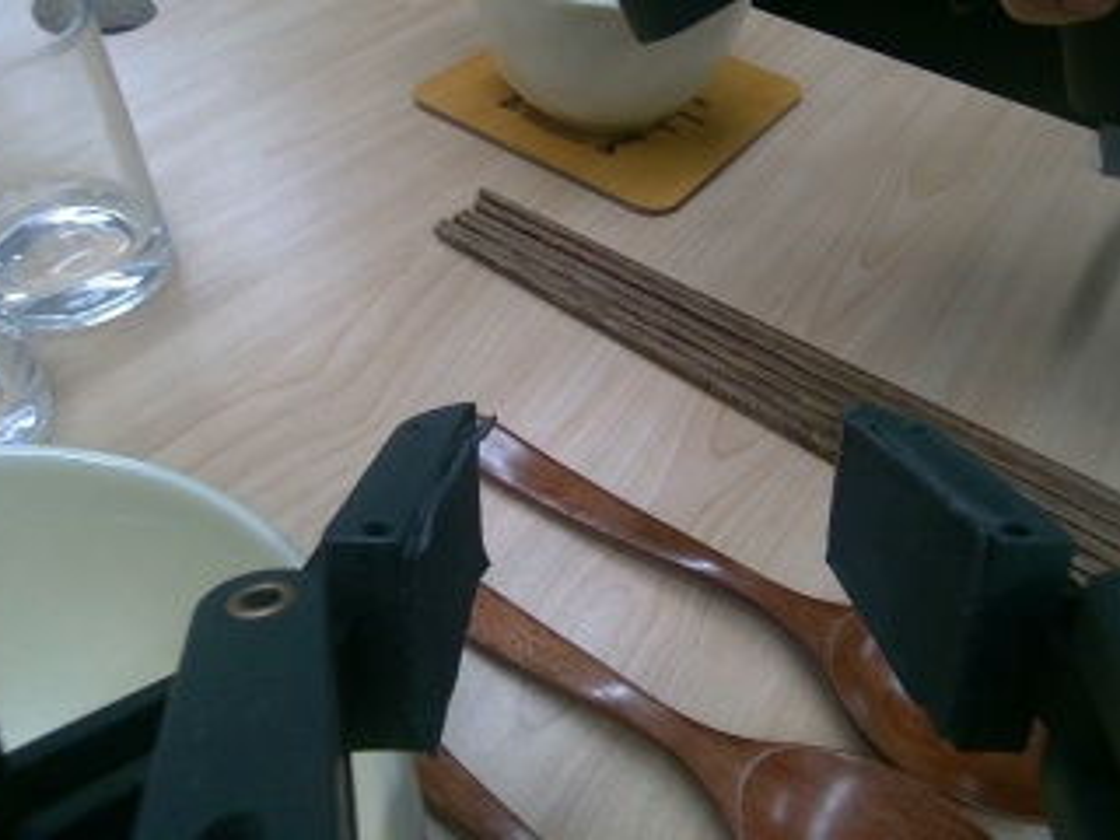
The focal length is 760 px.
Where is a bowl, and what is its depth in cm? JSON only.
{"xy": [607, 82], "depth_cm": 29.4}
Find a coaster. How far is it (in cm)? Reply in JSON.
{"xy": [645, 166], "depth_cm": 31.9}
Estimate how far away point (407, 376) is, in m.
0.24
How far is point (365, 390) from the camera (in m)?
0.24
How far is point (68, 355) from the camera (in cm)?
23.7
